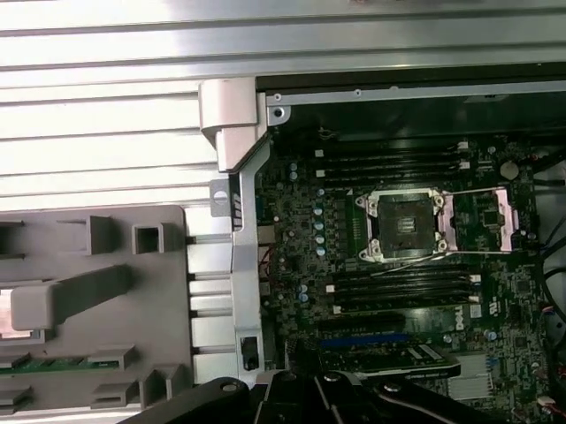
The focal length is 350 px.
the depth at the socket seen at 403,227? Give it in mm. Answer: approx. 363 millimetres
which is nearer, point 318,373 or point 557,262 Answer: point 318,373
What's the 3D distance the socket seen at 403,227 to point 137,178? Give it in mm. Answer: approx. 289 millimetres
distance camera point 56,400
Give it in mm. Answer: approx. 366 millimetres
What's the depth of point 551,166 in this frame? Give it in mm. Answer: approx. 383 millimetres
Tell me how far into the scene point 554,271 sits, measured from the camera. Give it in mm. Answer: approx. 374 millimetres
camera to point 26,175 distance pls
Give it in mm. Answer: approx. 379 millimetres
